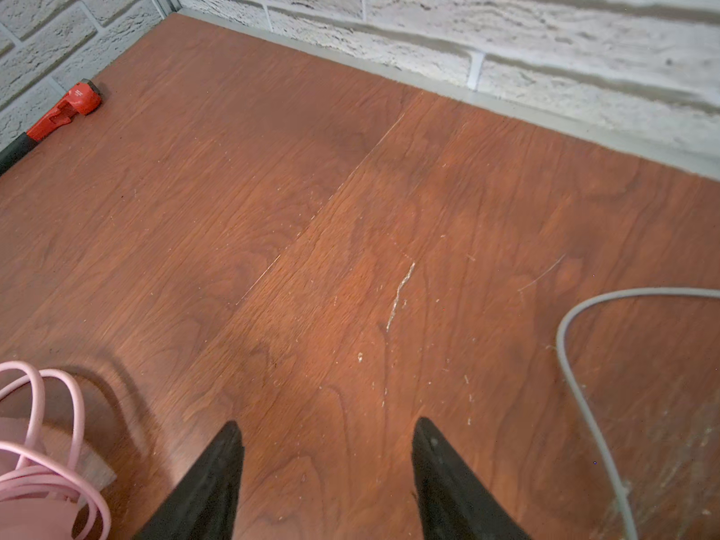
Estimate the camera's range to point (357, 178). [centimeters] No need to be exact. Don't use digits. twenty-eight centimetres
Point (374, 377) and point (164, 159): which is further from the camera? point (164, 159)
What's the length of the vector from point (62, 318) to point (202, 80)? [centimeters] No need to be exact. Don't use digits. thirty-two centimetres
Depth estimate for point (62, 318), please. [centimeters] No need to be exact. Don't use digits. twenty-six centimetres
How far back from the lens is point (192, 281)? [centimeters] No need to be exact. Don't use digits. twenty-six centimetres
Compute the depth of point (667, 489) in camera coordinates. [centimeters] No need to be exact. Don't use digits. seventeen centimetres
